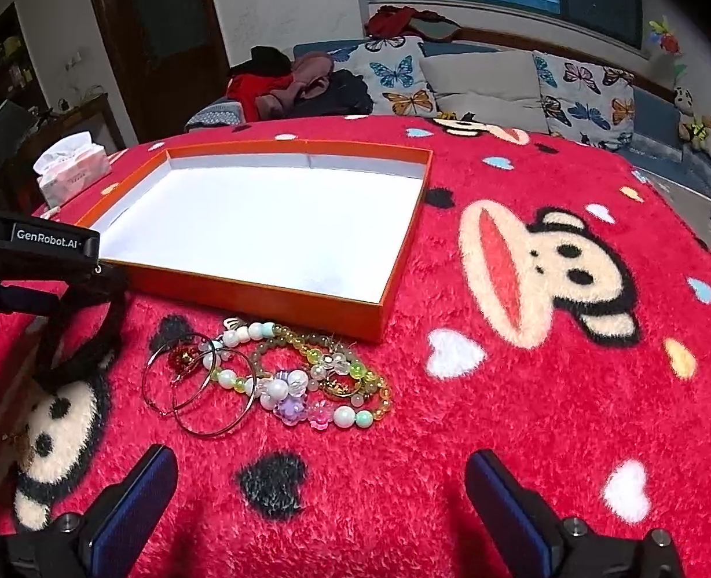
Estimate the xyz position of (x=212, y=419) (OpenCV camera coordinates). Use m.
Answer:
(-0.070, 0.063, 0.156)

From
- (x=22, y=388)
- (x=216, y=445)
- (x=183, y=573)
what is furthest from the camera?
(x=22, y=388)

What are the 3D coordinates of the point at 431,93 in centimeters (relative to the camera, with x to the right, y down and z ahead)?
(38.4, -96.4, 153.0)

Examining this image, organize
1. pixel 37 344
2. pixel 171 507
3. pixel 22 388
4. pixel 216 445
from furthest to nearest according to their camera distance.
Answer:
pixel 37 344, pixel 22 388, pixel 216 445, pixel 171 507

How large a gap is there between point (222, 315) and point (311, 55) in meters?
1.702

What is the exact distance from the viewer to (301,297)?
0.175 metres

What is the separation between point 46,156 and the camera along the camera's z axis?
15.55 inches

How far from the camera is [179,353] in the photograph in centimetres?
17.3

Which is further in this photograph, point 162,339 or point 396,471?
point 162,339

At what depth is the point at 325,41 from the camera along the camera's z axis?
1.625 metres

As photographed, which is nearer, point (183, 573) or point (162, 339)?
point (183, 573)

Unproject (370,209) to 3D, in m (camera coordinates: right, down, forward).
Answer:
(0.012, -0.062, 0.274)

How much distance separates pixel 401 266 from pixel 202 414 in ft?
0.450

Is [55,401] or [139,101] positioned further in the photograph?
[139,101]

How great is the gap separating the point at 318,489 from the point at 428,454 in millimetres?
50

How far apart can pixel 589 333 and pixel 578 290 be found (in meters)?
0.037

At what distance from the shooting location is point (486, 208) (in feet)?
0.907

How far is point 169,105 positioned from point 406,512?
2.780 m

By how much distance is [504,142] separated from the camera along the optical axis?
38.5 cm

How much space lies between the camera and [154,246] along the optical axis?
26.6 centimetres

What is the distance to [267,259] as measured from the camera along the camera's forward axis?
239 mm

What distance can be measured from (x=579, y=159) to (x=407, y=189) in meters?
0.261

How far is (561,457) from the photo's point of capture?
0.425 ft
